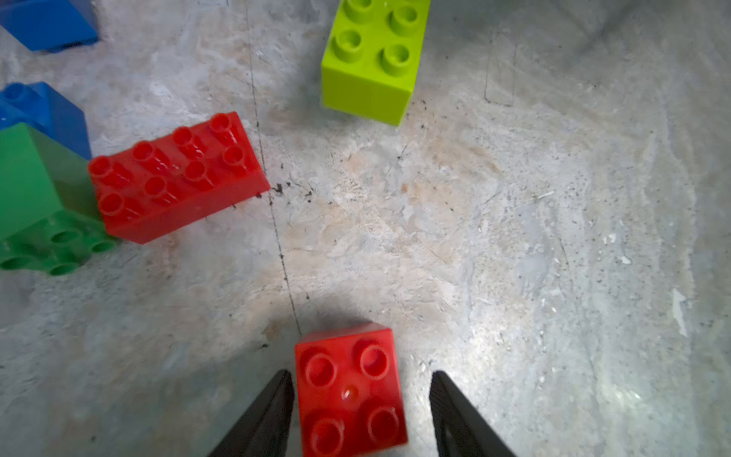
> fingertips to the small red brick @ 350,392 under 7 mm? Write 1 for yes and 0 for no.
0
